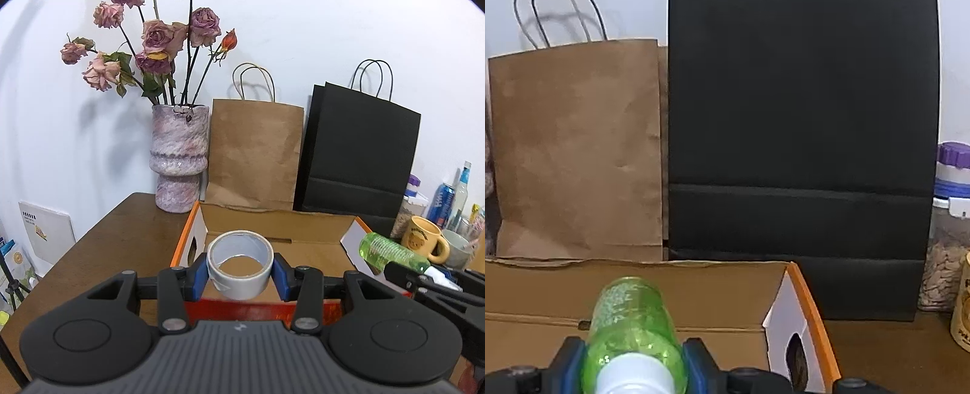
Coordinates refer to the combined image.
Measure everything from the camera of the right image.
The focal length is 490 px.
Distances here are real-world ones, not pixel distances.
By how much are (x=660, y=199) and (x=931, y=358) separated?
1.027ft

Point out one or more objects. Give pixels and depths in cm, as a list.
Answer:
- small green bottle (633,328): 12.9 cm
- seed jar (963,239): 46.1 cm

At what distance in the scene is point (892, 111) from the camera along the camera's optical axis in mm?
427

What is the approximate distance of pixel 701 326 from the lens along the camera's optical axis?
440 millimetres

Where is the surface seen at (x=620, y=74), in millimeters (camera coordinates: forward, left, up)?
(491, 108, 129)

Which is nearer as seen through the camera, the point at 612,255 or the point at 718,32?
the point at 718,32

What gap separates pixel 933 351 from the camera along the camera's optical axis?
1.356 ft

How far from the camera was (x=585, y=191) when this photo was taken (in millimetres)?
505

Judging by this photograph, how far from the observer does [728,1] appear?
422 millimetres

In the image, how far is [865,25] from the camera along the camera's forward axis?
414 millimetres

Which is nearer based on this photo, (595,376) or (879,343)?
(595,376)

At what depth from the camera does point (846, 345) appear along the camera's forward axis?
0.429 metres

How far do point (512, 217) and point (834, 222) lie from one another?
365 millimetres

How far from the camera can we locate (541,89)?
50.2 centimetres

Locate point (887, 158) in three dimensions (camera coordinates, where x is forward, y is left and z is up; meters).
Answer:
(0.437, -0.148, 0.037)

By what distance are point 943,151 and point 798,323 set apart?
0.780 feet

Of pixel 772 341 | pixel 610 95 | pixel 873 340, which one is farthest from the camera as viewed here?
pixel 610 95

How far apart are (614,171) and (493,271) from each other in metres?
0.162
